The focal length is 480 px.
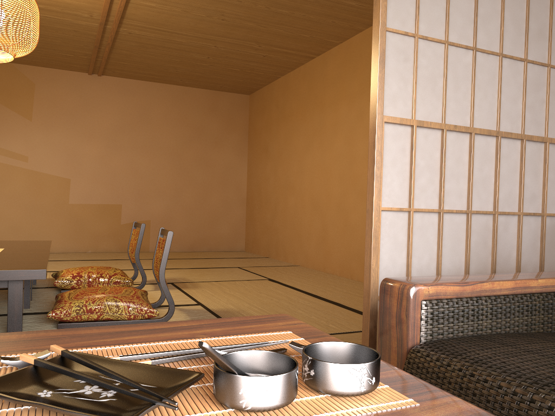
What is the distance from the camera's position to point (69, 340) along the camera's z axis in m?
0.67

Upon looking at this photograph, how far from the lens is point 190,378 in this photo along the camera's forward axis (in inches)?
19.6

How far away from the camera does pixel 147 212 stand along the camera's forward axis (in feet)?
23.2

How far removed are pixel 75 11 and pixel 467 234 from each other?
4.31 metres

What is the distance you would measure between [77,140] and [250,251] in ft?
9.72

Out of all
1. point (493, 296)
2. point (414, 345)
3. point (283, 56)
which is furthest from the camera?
point (283, 56)

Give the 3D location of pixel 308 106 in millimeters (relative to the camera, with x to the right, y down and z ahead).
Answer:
(372, -1346, 5843)

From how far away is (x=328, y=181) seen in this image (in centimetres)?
537

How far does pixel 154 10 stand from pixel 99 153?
2.88 metres

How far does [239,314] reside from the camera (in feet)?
10.2

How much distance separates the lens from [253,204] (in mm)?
7398

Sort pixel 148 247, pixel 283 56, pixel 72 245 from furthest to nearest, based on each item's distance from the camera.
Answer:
pixel 148 247 > pixel 72 245 > pixel 283 56

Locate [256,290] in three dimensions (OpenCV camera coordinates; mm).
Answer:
(-181, 616, 4054)

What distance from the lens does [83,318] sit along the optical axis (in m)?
2.63

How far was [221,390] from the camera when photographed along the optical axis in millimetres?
449

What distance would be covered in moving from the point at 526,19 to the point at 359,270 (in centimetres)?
320

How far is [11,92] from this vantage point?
20.7 feet

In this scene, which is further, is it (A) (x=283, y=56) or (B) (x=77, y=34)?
(A) (x=283, y=56)

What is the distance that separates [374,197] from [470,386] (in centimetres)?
76

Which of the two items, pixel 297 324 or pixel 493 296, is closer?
pixel 297 324

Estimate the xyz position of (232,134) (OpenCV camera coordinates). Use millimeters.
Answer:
(-705, -1310, 7578)

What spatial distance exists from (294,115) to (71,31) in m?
2.72

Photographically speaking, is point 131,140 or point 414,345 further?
point 131,140
